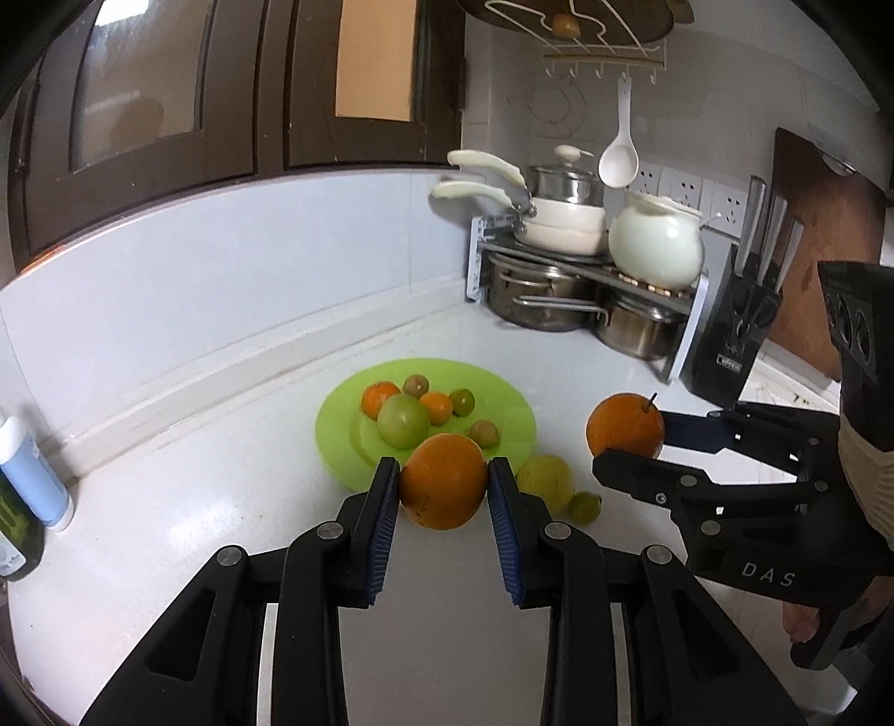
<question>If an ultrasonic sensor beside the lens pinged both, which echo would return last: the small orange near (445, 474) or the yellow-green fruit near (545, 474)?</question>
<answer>The yellow-green fruit.</answer>
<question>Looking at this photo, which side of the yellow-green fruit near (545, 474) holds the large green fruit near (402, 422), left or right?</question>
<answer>Left.</answer>
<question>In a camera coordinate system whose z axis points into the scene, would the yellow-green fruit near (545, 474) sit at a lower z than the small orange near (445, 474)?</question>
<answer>No.</answer>
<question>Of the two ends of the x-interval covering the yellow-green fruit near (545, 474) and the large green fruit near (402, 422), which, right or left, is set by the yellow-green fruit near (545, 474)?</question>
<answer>Right.</answer>
